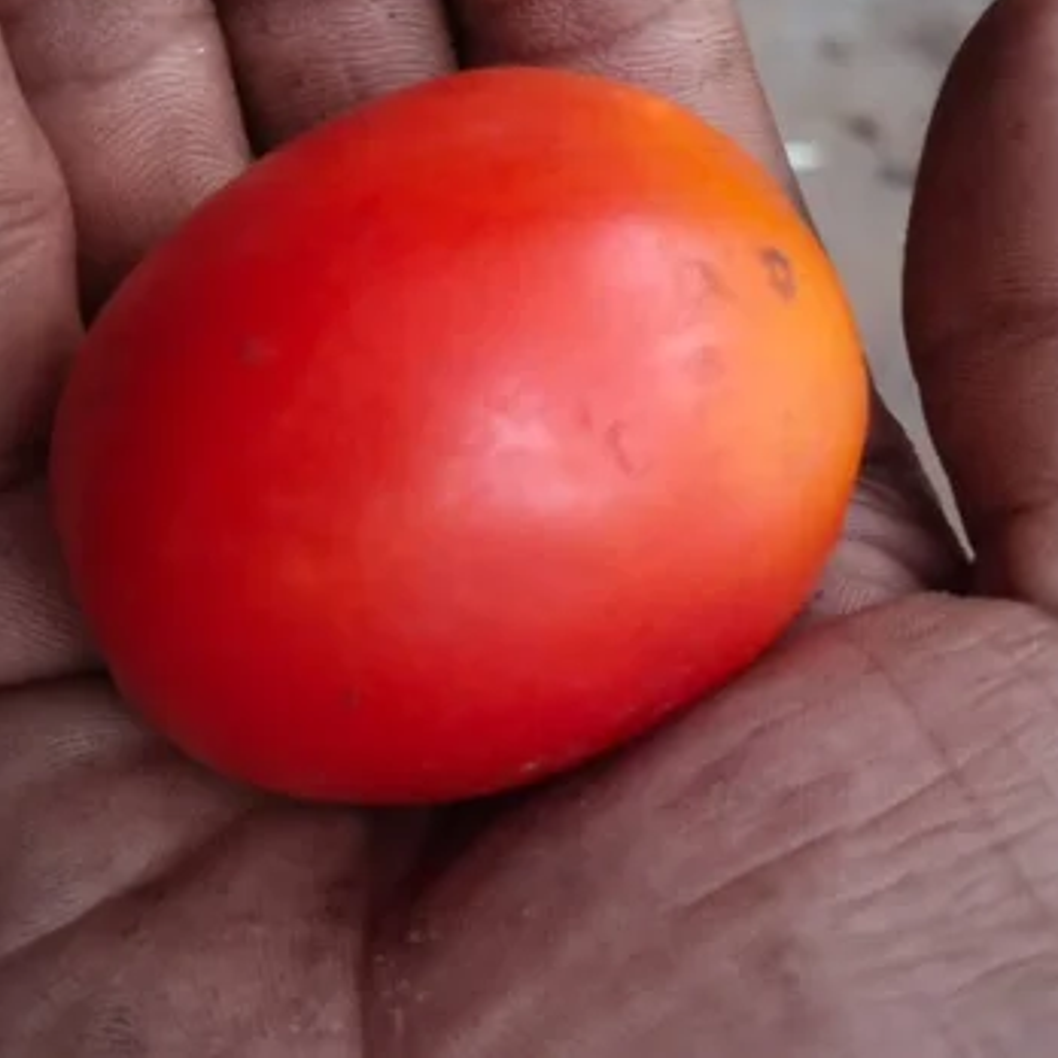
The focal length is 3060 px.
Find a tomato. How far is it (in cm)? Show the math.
Location: (460, 442)
Edges: (95, 630), (825, 259)
Apparent span = sqrt((825 - 95)**2 + (630 - 259)**2) = 819 px
True span ~ 6.0 cm
Distance from the camera = focal length * true span / apparent span = 3060 * 6.0 / 819 = 22.4 cm
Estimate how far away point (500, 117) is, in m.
0.234
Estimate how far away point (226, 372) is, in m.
0.224
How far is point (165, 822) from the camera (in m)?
0.247
